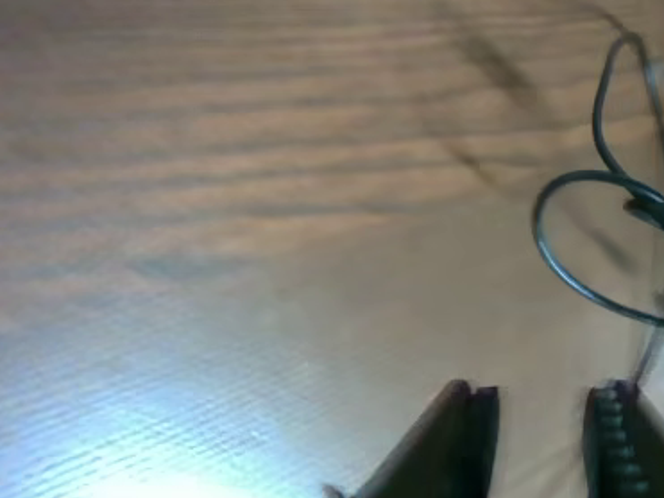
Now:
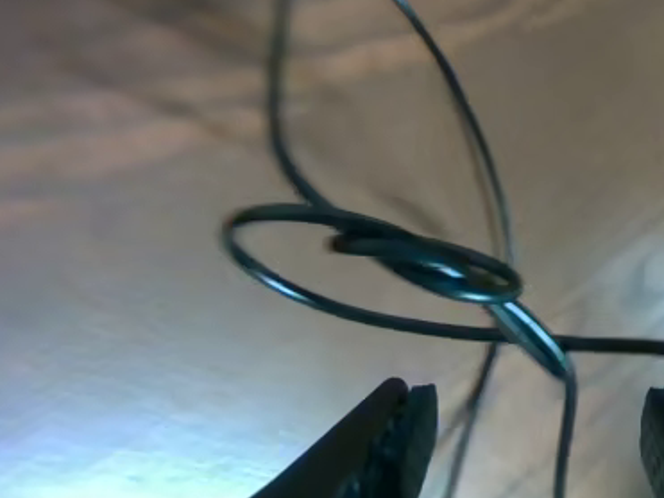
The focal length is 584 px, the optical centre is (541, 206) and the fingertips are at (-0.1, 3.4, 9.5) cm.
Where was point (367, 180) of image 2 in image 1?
[582, 223]
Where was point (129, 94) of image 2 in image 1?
[444, 144]
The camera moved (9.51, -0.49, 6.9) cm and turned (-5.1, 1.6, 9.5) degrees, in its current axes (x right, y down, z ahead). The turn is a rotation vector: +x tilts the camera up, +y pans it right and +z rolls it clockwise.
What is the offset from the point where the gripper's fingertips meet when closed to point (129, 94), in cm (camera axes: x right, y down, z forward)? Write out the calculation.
Same point in image 1: (444, 144)
Lens distortion: small
Corrected for the turn = (444, 144) rotated by (5.1, -1.6, -9.5) degrees = (412, 109)
Shift in x = 412 - 129 = 283 px
Pixels from centre = 412 - 541 = -129 px
Depth = (focal length · move right - pixels from centre · move ahead) / shift = (584 · 9.51 - (-129) · 6.9) / 283 = (5553.84 - (-890.1)) / 283 = 6443.94 / 283 = 22.8 cm
Right of the camera ≈ -16.3 cm
Down from the camera ≈ -4.5 cm
From the fingertips = (right, down, depth) - fingertips = (-16.3, -4.5, 22.8) - (-0.1, 3.4, 9.5) = (-16.2, -7.9, 13.3) cm
If I closed now, would that point be between the fingertips? no
